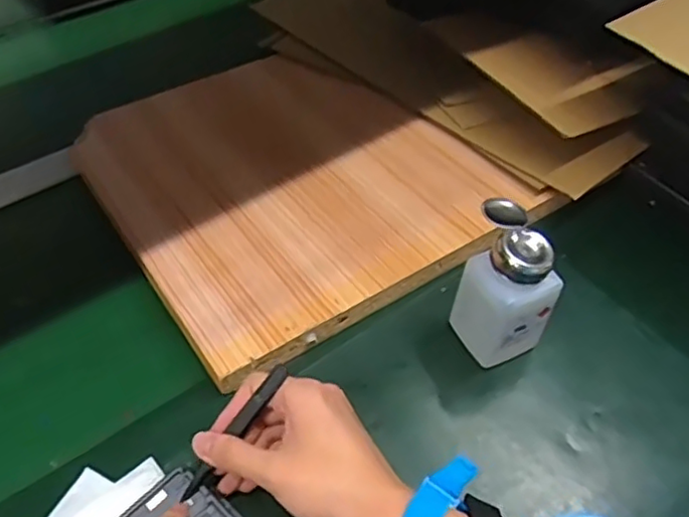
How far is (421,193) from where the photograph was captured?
1.942 feet

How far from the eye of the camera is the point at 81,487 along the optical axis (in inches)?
16.28

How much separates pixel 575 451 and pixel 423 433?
104 mm

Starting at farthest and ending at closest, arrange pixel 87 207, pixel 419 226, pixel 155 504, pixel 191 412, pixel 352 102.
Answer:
pixel 352 102, pixel 87 207, pixel 419 226, pixel 191 412, pixel 155 504

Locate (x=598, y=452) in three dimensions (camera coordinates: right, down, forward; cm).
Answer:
(17.7, 13.5, 45.3)

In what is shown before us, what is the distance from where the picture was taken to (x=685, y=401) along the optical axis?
1.606 feet

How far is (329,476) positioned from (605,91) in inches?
18.82

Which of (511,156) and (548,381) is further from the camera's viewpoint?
(511,156)

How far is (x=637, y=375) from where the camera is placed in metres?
0.498

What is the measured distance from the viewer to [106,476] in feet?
1.357

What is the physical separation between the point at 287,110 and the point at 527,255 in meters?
0.345

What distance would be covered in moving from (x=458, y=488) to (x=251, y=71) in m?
0.531

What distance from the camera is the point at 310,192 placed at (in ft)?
1.923

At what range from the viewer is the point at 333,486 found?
348 mm

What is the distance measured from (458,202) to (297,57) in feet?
0.987

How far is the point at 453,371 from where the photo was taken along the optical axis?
0.492 metres

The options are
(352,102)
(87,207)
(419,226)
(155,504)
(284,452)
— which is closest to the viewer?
(284,452)

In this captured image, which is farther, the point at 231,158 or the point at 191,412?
the point at 231,158

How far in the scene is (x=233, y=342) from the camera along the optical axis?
0.466m

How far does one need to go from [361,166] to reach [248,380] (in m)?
0.284

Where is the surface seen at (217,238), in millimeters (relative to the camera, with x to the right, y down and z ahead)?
(-110, -17, 540)

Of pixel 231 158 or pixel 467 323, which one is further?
pixel 231 158

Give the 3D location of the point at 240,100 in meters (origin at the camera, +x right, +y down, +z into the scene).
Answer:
(-0.114, -0.174, 0.689)
